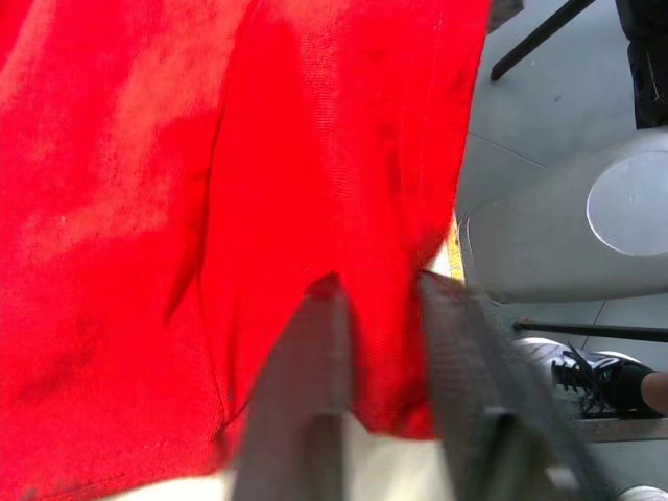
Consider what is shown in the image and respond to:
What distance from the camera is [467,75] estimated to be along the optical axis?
107mm

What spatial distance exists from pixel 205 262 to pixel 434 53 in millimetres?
83

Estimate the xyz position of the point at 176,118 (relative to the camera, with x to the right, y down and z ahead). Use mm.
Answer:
(-46, -38, 118)

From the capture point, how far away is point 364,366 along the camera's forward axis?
8.7cm

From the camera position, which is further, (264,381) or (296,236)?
(296,236)

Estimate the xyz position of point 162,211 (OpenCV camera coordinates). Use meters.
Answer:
(-0.048, -0.011, 0.113)

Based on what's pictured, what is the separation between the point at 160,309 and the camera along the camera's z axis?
0.110m

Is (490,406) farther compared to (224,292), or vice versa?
(224,292)

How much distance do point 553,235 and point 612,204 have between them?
3.4cm

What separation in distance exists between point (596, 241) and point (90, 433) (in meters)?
0.236

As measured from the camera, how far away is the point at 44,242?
0.106m

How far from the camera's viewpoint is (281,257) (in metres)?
0.107

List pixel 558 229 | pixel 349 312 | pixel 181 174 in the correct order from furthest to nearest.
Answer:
1. pixel 558 229
2. pixel 181 174
3. pixel 349 312

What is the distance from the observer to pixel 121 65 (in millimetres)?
120

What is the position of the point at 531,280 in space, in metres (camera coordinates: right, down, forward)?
(0.120, 0.019, 0.249)

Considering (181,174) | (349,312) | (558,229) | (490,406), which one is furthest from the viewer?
(558,229)

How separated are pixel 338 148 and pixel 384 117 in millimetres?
14

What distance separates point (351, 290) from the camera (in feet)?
0.297

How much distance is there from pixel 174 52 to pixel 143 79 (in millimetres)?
12

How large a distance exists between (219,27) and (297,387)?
0.354ft

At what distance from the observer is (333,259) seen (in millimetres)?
98

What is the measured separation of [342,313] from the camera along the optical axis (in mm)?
77
